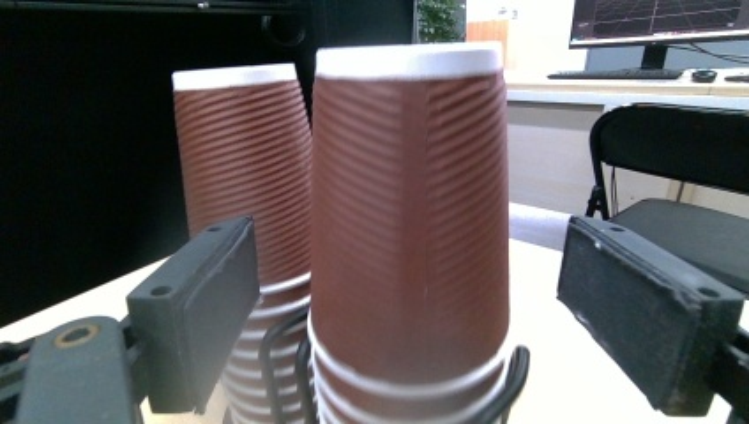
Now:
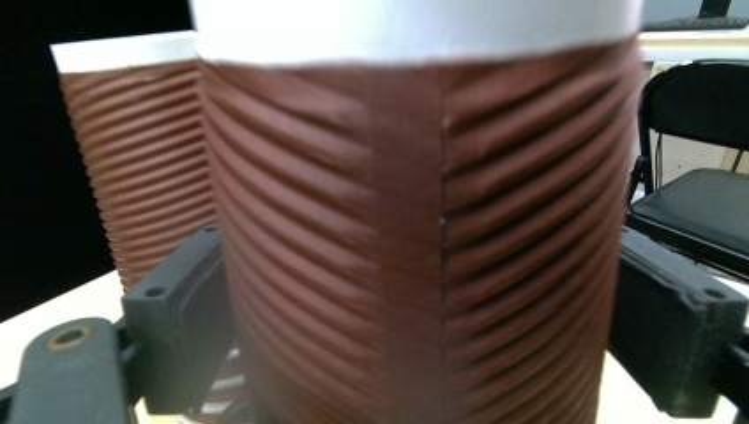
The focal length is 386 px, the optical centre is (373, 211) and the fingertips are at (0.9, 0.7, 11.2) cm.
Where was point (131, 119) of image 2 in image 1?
[220, 118]
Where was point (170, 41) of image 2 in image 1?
[256, 71]
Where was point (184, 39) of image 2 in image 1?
[265, 70]
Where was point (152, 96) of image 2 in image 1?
[236, 104]
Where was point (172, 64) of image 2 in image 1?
[255, 85]
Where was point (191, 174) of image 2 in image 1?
[255, 164]
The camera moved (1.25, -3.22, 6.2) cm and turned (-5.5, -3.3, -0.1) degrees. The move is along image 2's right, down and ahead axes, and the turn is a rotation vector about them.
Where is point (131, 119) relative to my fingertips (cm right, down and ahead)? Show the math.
Match in image 1: (220, 118)
Lens distortion: small
With the camera's turn undone = (220, 118) rotated by (5.5, 3.3, 0.1) degrees = (242, 80)
Shift in x = 242 - 131 = 111 px
Pixels from centre = 242 - 373 = -131 px
Depth = (focal length × move right - pixels from centre × move ahead) / shift = (386 × 1.25 - (-131) × 6.2) / 111 = (482.5 - (-812.2)) / 111 = 1294.7 / 111 = 11.7 cm
Right of the camera = (x - centre x) × depth / focal length = (131 - 373) × 11.7 / 386 = -7.3 cm
Down from the camera = (y - centre y) × depth / focal length = (119 - 211) × 11.7 / 386 = -2.8 cm
Offset = (right, down, depth) - fingertips = (-7.3, -2.8, 11.7) - (0.9, 0.7, 11.2) = (-8.2, -3.5, 0.5) cm
Between the fingers? no
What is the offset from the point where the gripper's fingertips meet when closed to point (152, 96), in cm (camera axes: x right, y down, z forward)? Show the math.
Match in image 1: (236, 104)
Lens distortion: small
With the camera's turn undone = (236, 104) rotated by (5.5, 3.3, 0.1) degrees = (257, 65)
Shift in x = 257 - 152 = 105 px
Pixels from centre = 257 - 373 = -116 px
Depth = (focal length × move right - pixels from centre × move ahead) / shift = (386 × 1.25 - (-116) × 6.2) / 105 = (482.5 - (-719.2)) / 105 = 1201.7 / 105 = 11.4 cm
Right of the camera = (x - centre x) × depth / focal length = (152 - 373) × 11.4 / 386 = -6.5 cm
Down from the camera = (y - centre y) × depth / focal length = (96 - 211) × 11.4 / 386 = -3.4 cm
Offset = (right, down, depth) - fingertips = (-6.5, -3.4, 11.4) - (0.9, 0.7, 11.2) = (-7.4, -4.1, 0.2) cm
Between the fingers? no
